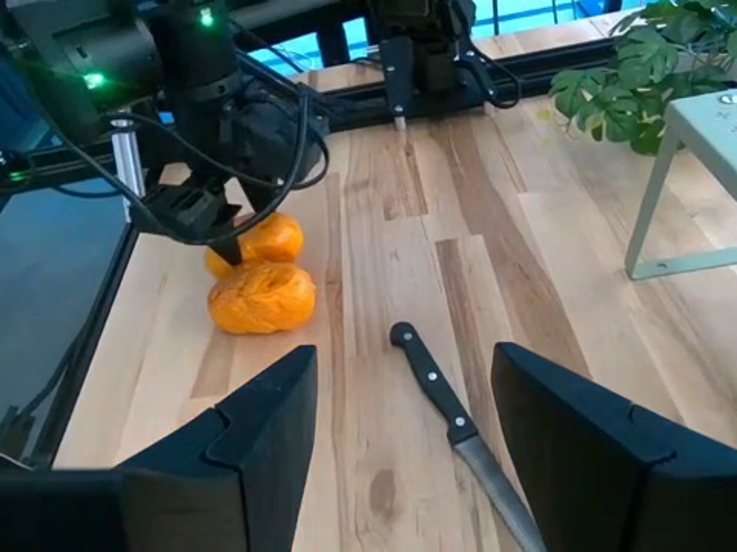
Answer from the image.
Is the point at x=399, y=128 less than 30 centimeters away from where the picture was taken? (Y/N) N
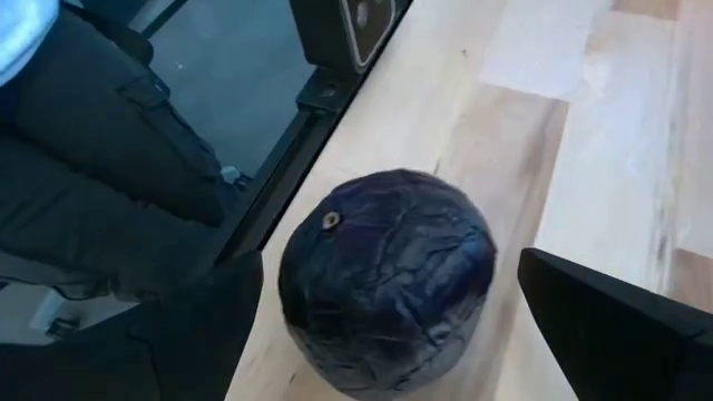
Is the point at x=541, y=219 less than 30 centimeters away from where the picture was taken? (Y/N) Y
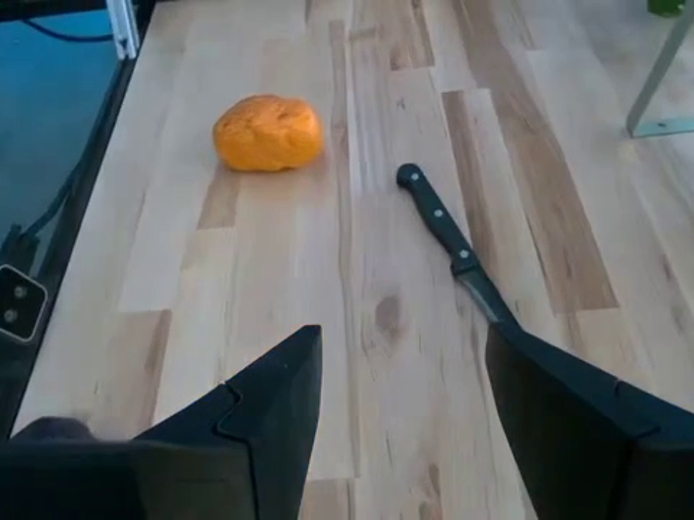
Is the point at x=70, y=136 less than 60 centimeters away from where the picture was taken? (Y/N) Y
